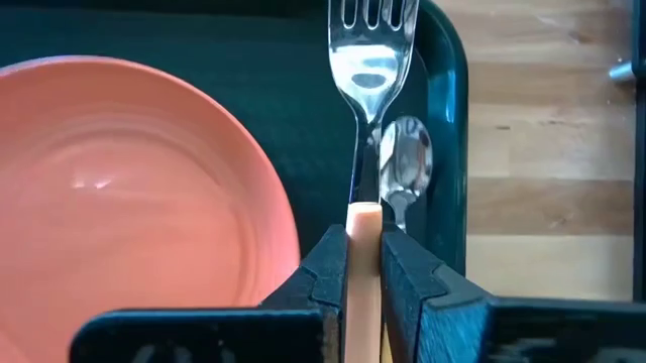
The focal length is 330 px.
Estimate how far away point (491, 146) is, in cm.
25.1
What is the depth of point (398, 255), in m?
0.080
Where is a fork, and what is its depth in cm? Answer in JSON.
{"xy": [359, 72], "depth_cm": 10.8}
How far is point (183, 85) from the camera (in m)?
0.192
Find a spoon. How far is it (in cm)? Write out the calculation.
Position in the image: (407, 150)
Opposite edges: (406, 116), (406, 209)
Span in pixels = 209 - 116 = 93 px
True span ~ 6.6 cm
Depth = focal length * true span / span in pixels = 330 * 6.6 / 93 = 23.4 cm
